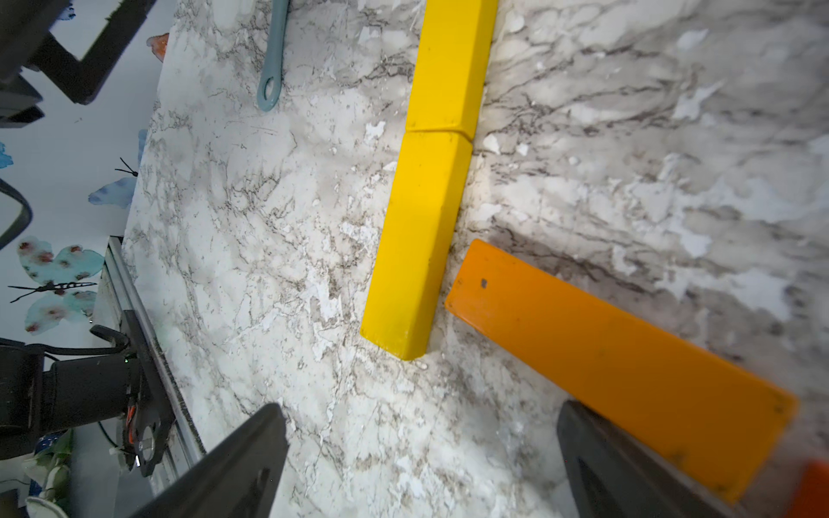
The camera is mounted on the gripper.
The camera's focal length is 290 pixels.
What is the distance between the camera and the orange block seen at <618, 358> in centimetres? about 8.0 cm
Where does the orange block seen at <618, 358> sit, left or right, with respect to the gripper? right
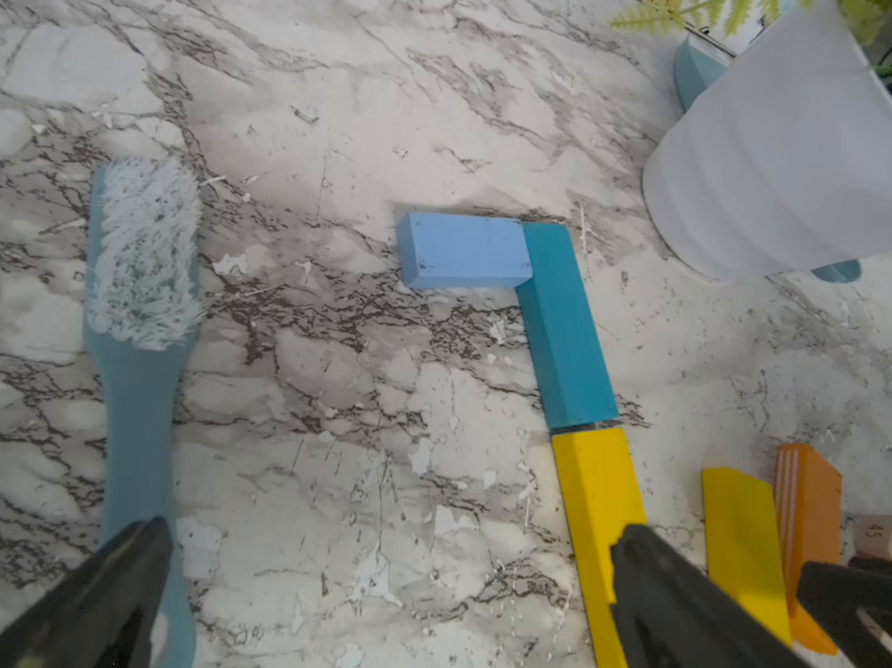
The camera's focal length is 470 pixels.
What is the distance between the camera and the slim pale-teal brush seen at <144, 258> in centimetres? about 15.5 cm
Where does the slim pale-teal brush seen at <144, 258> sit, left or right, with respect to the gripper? left
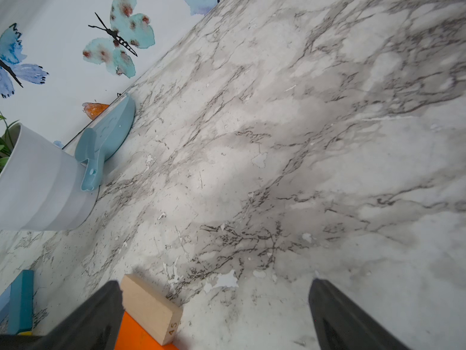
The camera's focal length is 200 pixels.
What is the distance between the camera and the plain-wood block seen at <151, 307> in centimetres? about 18.4 cm
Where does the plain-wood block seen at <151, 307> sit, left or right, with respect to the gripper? left
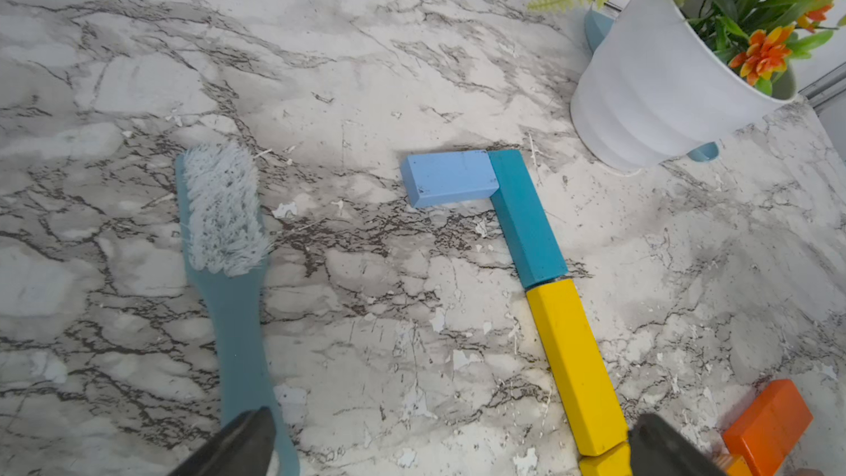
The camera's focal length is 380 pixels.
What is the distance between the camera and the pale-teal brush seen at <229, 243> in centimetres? about 17.7 cm
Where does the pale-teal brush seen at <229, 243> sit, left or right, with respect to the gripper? left
